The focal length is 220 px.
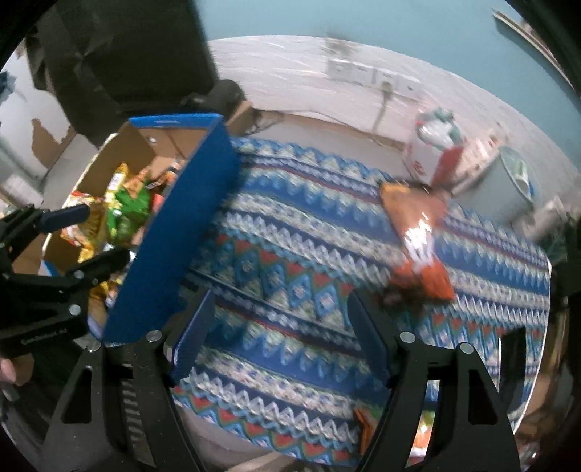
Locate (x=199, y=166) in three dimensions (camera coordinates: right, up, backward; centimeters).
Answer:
(-10.0, 8.3, -24.9)

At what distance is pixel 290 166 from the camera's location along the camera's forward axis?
32.4 centimetres

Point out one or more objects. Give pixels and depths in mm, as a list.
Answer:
- patterned cloth (290, 261): 278 mm
- glossy orange snack bag (418, 236): 202 mm

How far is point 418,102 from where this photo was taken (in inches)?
22.80

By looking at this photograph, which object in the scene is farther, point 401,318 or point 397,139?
point 397,139

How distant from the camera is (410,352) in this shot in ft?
0.205

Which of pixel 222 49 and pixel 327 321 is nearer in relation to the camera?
pixel 327 321

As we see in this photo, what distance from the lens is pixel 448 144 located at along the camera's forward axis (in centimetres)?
50.2

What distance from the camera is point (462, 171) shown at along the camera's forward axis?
591 mm

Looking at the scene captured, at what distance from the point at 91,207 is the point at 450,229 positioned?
1.757 feet

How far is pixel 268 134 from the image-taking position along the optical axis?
90.3 cm

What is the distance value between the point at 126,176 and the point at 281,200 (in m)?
0.272

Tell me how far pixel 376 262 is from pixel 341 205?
9.3 cm

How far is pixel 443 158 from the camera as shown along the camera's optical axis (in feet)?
1.659

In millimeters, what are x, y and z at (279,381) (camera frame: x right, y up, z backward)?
(-3, -170, -220)

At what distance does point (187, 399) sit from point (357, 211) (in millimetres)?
336

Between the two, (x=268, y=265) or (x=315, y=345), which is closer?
(x=315, y=345)

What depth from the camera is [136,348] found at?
64 millimetres
